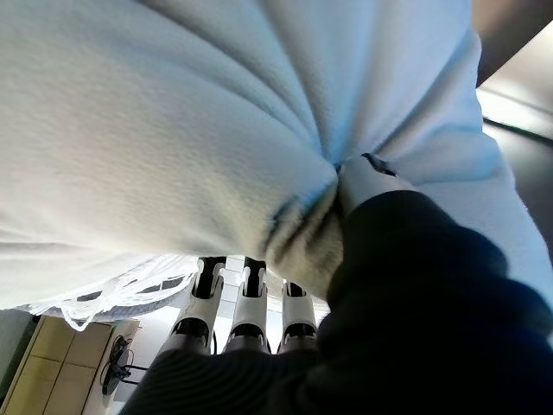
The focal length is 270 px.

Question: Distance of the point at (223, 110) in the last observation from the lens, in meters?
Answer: 0.071

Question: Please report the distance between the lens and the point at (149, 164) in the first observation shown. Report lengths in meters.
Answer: 0.073

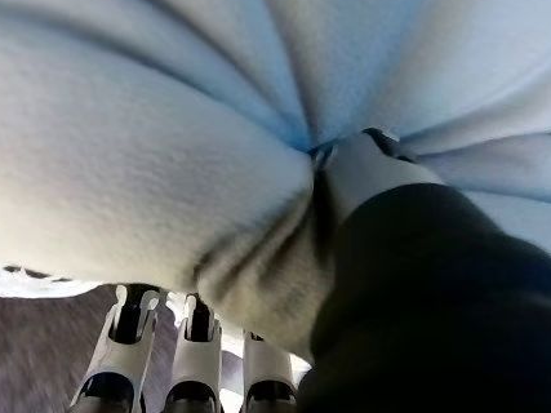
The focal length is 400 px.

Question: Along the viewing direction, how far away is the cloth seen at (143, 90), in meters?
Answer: 0.073

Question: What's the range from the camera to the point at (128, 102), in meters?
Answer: 0.072

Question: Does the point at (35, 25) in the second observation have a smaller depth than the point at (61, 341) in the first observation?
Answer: yes

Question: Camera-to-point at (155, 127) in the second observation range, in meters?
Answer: 0.074

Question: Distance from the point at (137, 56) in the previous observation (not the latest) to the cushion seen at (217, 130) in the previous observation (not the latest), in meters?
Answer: 0.026

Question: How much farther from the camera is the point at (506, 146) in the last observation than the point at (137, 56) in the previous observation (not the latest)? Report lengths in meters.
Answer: 0.054

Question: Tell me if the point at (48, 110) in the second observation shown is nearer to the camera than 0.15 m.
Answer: yes

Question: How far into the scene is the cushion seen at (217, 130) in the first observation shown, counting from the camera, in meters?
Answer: 0.071

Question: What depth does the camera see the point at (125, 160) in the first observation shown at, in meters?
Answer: 0.073

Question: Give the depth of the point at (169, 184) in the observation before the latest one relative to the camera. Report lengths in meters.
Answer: 0.075

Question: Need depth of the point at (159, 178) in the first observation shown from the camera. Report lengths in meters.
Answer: 0.074

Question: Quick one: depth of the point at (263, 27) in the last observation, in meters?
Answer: 0.085

